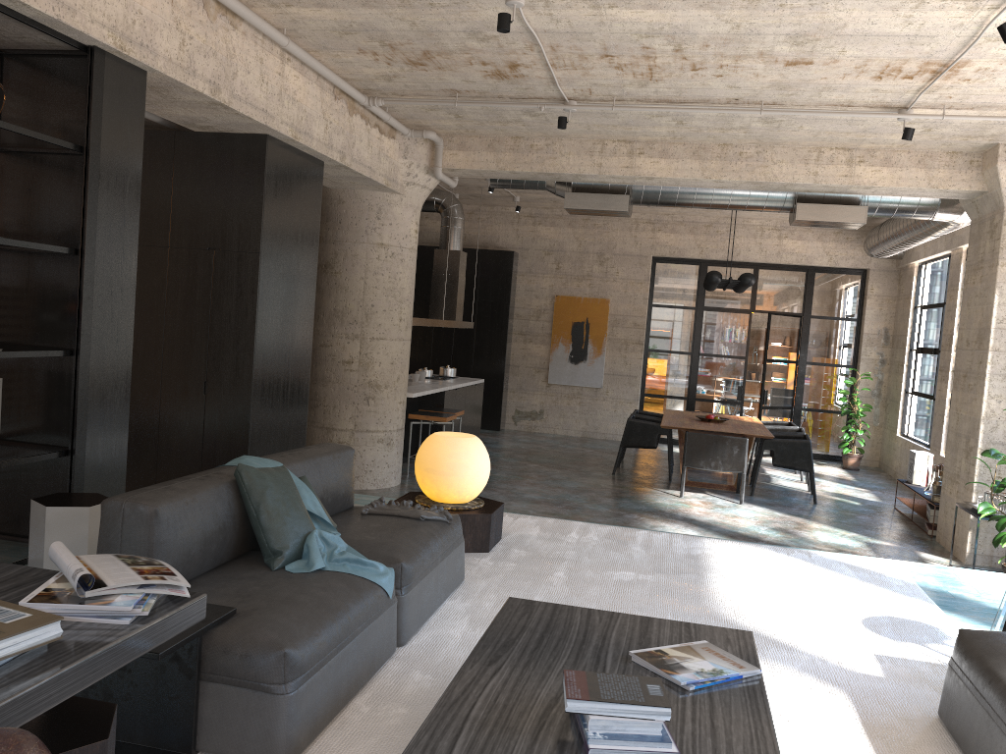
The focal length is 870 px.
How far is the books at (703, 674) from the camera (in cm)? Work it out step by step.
Edges: (633, 661), (761, 672)
True size: about 40.6 cm
Size in the image = sqrt((761 - 633)^2 + (672 - 661)^2) = 128 px
Depth = focal length * true size / size in the image = 870 * 40.6 / 128 = 276.0 cm
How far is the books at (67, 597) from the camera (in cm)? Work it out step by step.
Edges: (19, 604), (148, 595)
True size: about 32.6 cm
Size in the image = sqrt((148 - 19)^2 + (604 - 595)^2) = 129 px
Depth = focal length * true size / size in the image = 870 * 32.6 / 129 = 219.9 cm
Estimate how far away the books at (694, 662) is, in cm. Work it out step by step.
Edges: (629, 651), (760, 674)
True size: about 41.8 cm
Size in the image = sqrt((760 - 629)^2 + (674 - 651)^2) = 133 px
Depth = focal length * true size / size in the image = 870 * 41.8 / 133 = 273.4 cm
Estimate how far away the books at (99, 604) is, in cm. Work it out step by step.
Edges: (54, 611), (152, 606)
True size: about 25.2 cm
Size in the image = sqrt((152 - 54)^2 + (611 - 606)^2) = 98 px
Depth = focal length * true size / size in the image = 870 * 25.2 / 98 = 223.7 cm
